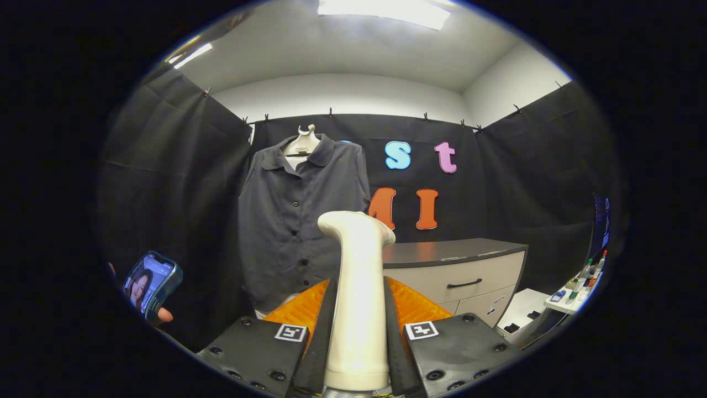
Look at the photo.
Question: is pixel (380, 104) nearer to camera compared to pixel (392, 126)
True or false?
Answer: false

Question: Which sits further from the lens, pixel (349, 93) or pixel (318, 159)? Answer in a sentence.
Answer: Pixel (349, 93) is further away.

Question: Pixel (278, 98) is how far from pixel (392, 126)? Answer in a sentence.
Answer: The distance is about 1.61 m.

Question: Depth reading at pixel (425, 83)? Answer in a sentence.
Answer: The camera is 1.97 m from pixel (425, 83).

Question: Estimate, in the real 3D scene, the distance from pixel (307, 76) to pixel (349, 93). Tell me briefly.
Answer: About 0.80 m.

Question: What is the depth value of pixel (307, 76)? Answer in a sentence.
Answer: It's about 1.85 m away.

